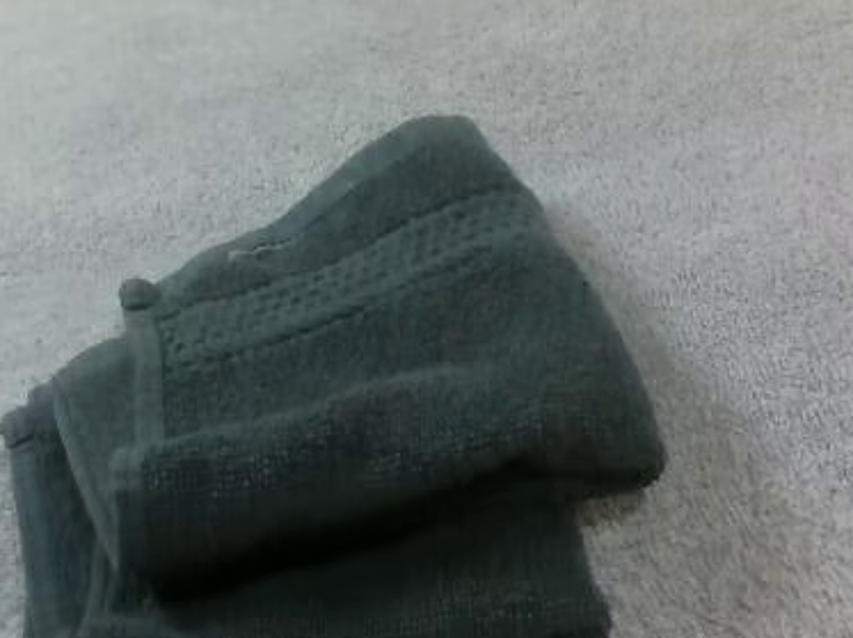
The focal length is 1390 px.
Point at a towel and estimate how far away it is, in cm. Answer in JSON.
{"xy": [296, 492], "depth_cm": 33.9}
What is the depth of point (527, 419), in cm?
35.9
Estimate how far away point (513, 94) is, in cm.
52.5
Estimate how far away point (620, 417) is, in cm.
37.4
